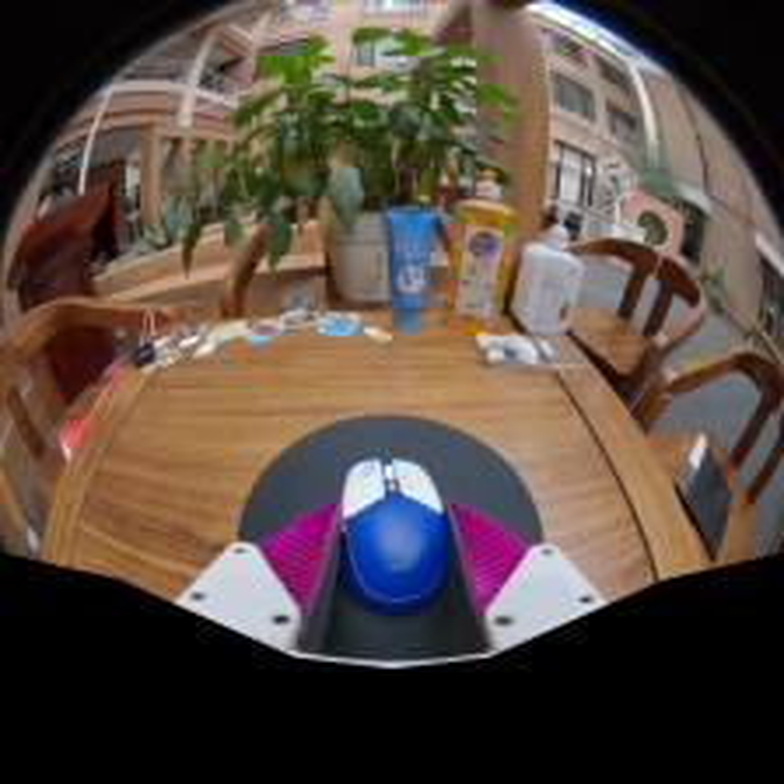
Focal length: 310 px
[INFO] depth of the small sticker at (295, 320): 42.2 cm
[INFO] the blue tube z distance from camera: 33.1 cm
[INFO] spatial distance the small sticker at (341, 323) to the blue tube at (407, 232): 15.4 cm
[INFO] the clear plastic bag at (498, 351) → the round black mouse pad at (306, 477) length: 25.8 cm
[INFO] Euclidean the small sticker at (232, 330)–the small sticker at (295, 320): 9.7 cm
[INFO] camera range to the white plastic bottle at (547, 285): 35.9 cm
